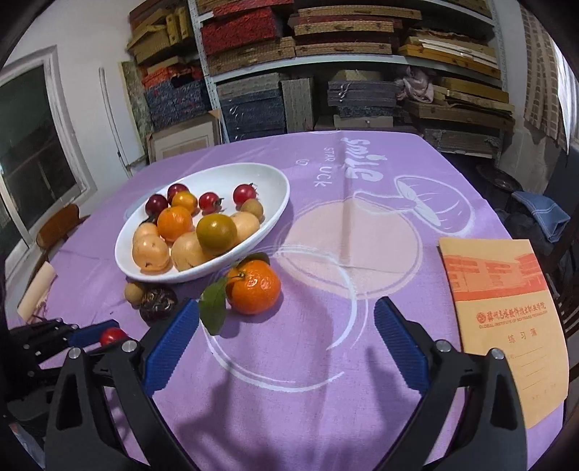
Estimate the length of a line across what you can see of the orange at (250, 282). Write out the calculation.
True span: about 4.0 cm
Endpoints: (243, 264), (262, 311)
Apparent span = sqrt((262 - 243)^2 + (311 - 264)^2) = 51 px
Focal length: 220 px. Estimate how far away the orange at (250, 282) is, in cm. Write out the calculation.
Depth = focal length * true span / apparent span = 220 * 4.0 / 51 = 17.3 cm
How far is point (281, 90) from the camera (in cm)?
110.5
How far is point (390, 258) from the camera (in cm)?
20.3
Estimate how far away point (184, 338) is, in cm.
9.1
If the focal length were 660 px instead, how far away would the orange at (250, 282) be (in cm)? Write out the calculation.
Depth = focal length * true span / apparent span = 660 * 4.0 / 51 = 51.8 cm
